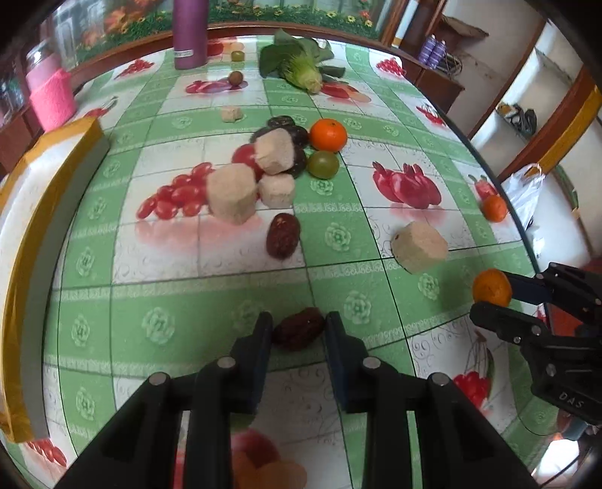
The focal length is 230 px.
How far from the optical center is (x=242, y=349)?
8.8cm

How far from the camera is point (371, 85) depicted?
32.0cm

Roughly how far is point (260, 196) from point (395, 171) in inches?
5.70

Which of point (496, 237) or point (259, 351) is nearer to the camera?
point (259, 351)

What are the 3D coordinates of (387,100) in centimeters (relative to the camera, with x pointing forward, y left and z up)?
(30.1, -15.1, 26.8)

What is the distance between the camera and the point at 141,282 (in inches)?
4.84

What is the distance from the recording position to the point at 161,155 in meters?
0.167

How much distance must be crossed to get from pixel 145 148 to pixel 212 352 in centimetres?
19.6

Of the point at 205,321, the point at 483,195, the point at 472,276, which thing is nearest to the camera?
the point at 205,321

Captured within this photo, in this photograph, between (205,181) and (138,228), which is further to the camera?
(205,181)

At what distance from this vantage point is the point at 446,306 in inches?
6.11

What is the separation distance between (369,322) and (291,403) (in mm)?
69

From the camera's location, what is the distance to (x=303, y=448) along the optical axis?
3.91 inches

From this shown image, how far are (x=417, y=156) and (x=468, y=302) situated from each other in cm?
17.9

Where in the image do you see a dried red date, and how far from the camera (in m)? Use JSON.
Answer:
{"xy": [299, 333], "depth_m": 0.113}

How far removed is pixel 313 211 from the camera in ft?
0.548

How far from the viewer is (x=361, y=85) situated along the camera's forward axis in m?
0.311

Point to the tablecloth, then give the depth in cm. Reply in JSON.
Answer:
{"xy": [187, 320], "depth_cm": 12.1}

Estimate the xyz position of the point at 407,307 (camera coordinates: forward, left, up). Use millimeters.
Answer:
(149, -78, -35)
